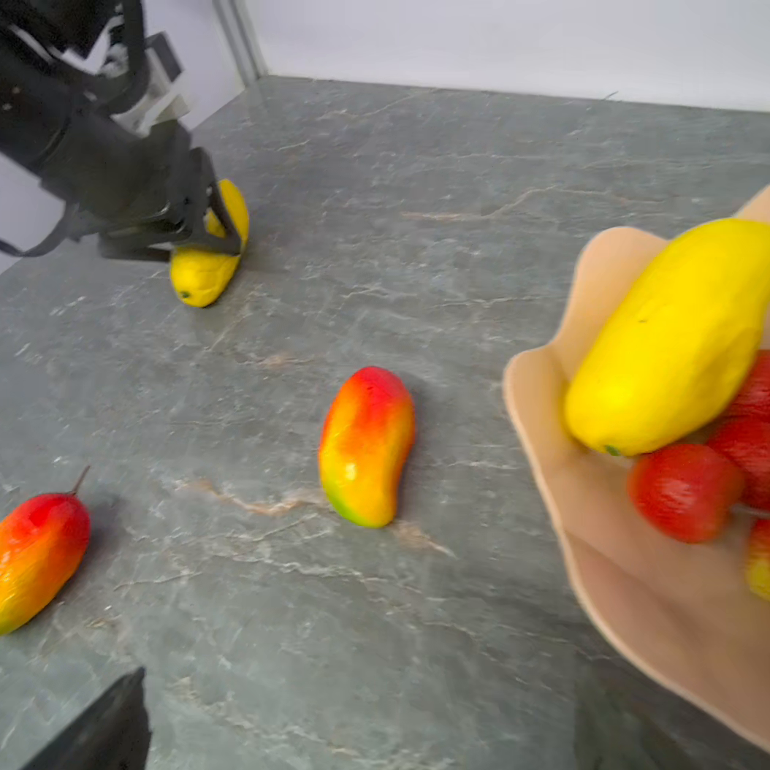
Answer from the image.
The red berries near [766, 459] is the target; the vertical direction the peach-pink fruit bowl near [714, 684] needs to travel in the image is up.
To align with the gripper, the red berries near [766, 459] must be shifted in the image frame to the left.
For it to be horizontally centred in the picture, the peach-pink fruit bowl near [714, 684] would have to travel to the left.
